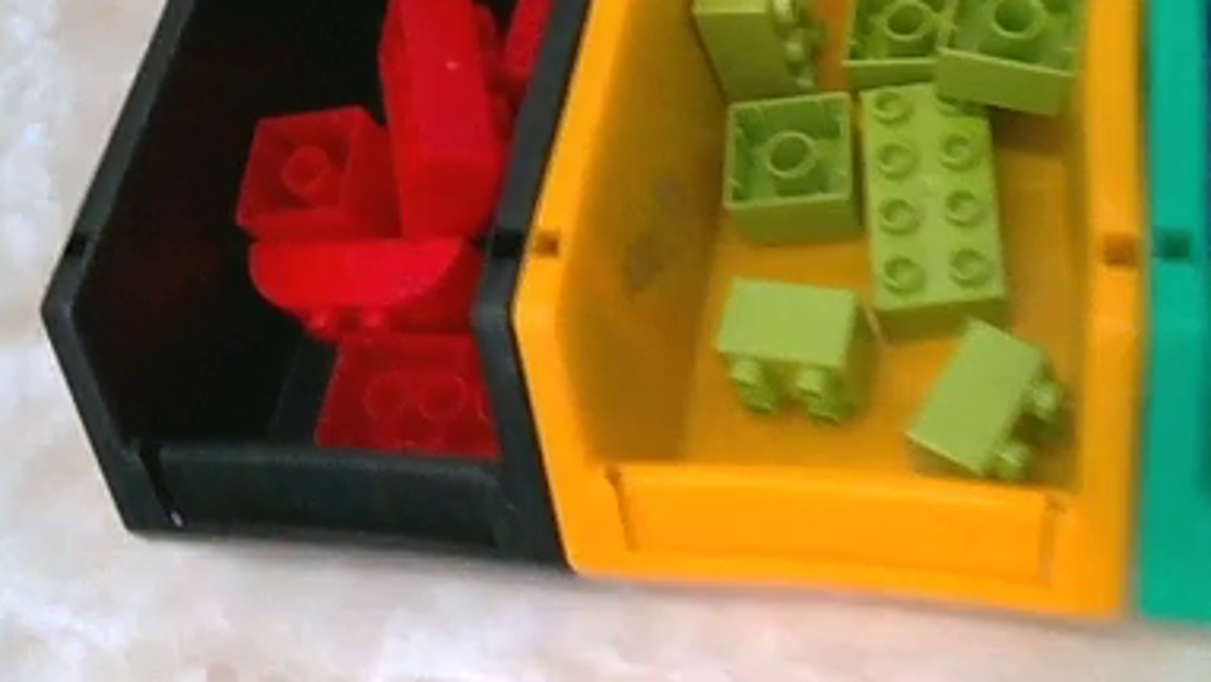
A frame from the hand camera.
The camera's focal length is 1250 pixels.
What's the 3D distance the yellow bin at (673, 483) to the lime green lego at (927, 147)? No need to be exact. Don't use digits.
Eleven centimetres.
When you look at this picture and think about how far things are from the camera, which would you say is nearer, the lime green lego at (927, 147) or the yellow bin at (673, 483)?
The yellow bin.
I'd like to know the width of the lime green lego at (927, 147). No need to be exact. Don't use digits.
Three centimetres.
